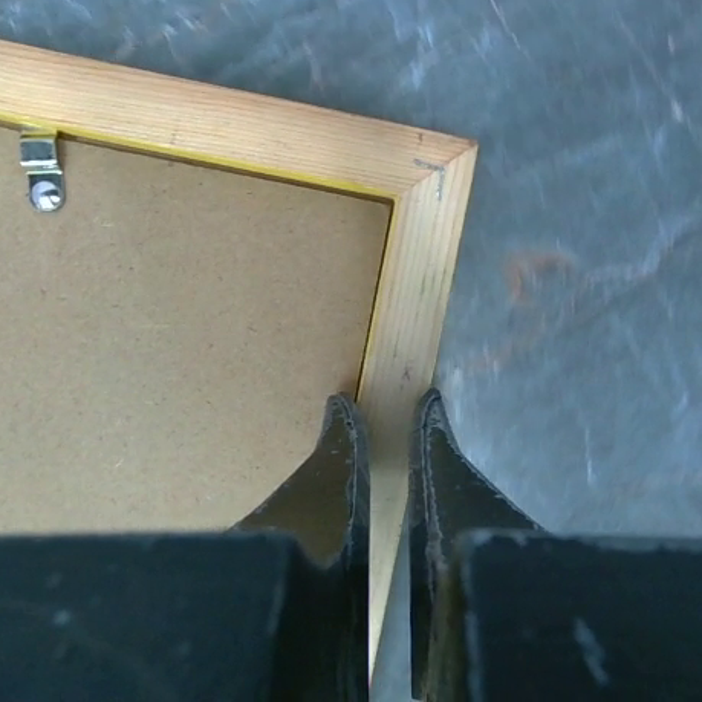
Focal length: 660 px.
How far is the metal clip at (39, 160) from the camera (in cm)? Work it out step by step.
Real span ≈ 1.7 cm
Endpoints: (35, 130), (48, 211)
Span in pixels = √((48 − 35)² + (211 − 130)²) = 82 px
Depth = focal length × real span / span in pixels = 660 × 1.7 / 82 = 13.7 cm
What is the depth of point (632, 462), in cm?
17.2
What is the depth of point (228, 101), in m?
0.139
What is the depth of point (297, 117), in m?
0.140
